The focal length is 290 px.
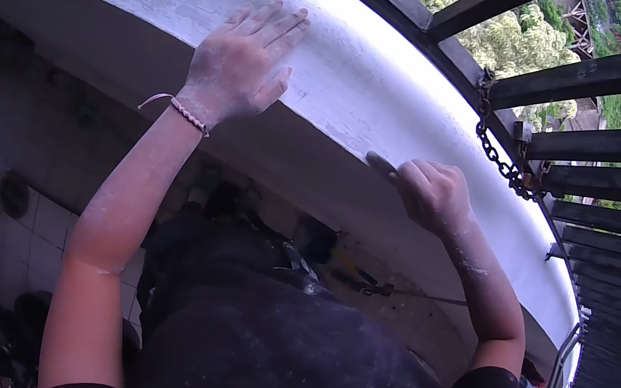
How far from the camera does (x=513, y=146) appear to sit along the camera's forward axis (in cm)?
32.8

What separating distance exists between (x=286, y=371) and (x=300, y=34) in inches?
13.17

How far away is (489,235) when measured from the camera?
0.469m

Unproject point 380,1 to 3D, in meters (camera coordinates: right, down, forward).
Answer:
(0.079, -0.200, 0.248)

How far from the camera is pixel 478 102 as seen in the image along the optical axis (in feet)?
0.970

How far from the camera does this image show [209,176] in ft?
4.344

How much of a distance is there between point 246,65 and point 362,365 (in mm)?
297

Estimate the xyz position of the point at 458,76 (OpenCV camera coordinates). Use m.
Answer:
(0.178, -0.133, 0.288)

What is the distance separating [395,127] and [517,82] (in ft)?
0.570

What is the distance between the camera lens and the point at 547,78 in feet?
0.712

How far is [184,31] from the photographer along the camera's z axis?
26.4cm

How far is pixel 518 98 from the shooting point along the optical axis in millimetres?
256

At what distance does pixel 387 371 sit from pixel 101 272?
0.279 m

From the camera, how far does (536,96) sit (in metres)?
0.234

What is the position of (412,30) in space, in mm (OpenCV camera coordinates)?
(115, -174, 264)

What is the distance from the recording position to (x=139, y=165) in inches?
10.05
